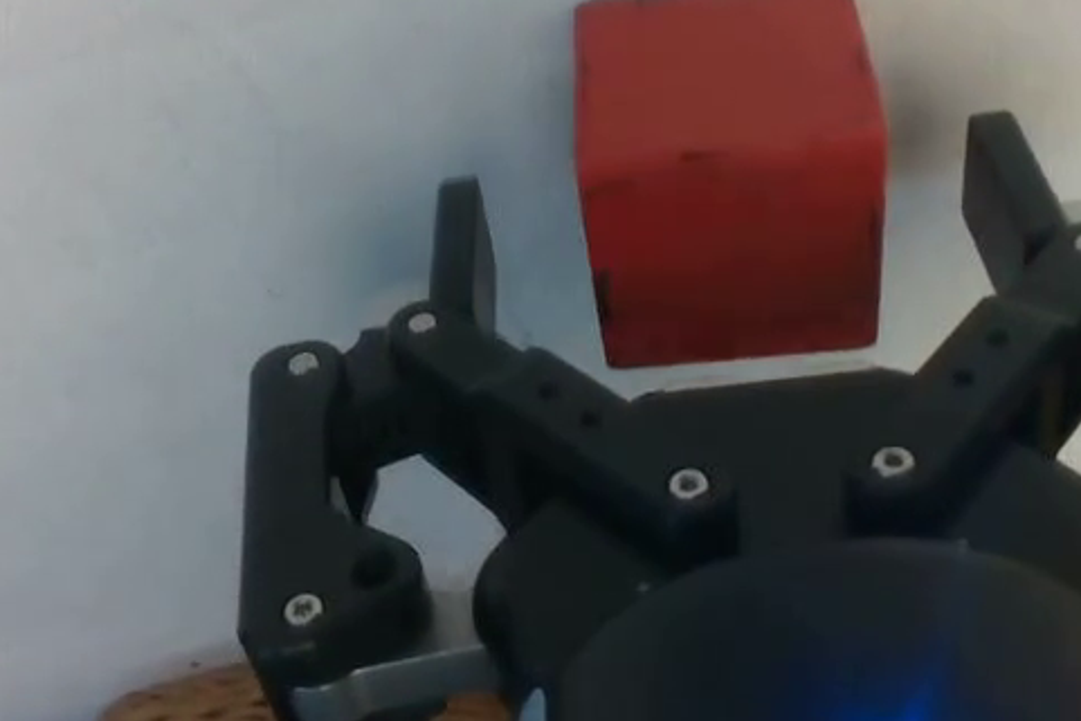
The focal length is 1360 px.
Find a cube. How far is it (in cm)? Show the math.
Location: (731, 194)
Edge pixels: (579, 184), (886, 156)
Size in the image = √((886 - 579)² + (184 - 156)²) = 308 px
Actual size ≈ 4.6 cm
Distance from the camera = focal length · actual size / size in the image = 1360 · 4.6 / 308 = 20.3 cm
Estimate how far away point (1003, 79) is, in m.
0.262
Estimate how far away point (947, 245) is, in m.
0.292
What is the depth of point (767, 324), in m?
0.229
